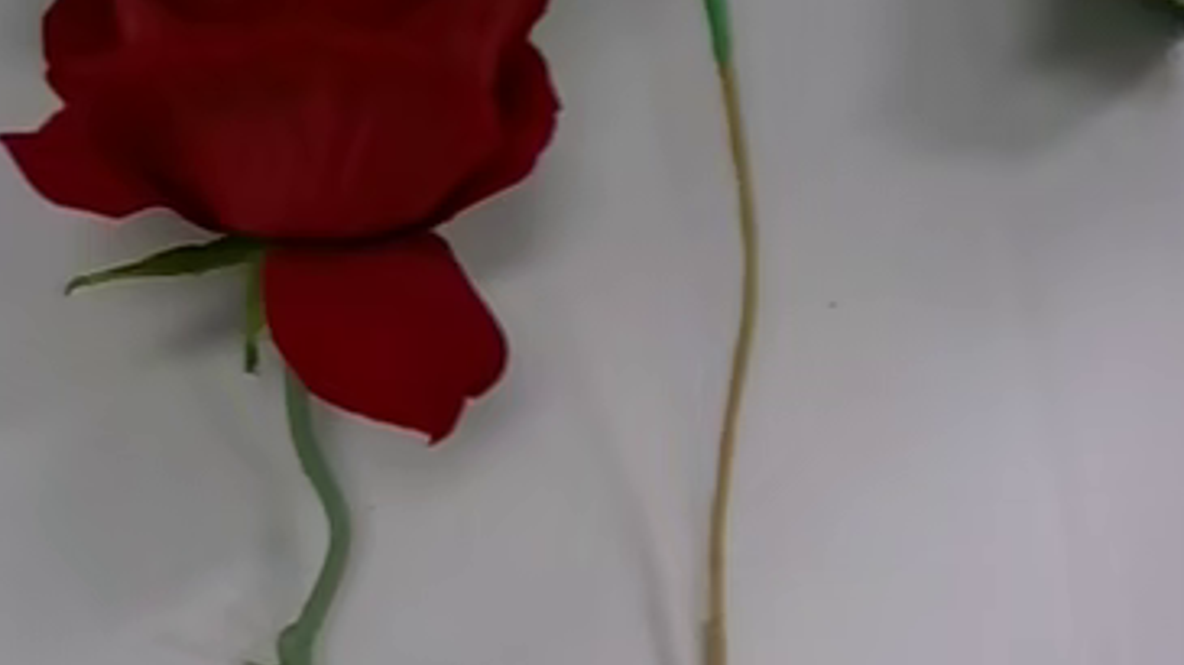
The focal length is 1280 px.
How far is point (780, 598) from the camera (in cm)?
28.4
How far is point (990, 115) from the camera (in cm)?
28.7
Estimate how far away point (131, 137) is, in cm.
17.7
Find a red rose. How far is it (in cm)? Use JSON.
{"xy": [332, 56], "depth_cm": 16.7}
